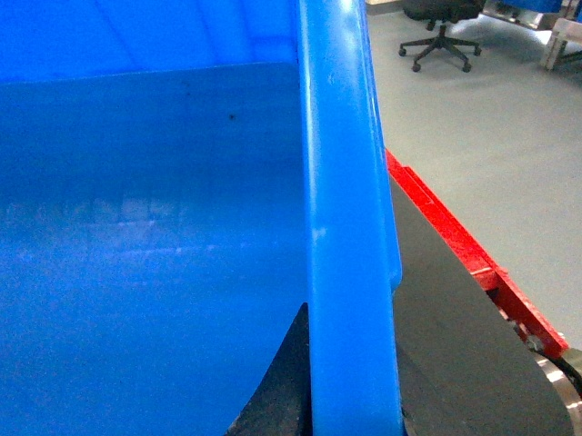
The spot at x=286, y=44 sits 26.0 cm from the camera.
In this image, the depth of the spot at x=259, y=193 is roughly 25.1 cm.
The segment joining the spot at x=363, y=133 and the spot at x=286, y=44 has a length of 21.4 cm.
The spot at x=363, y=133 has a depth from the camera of 7.8 cm.
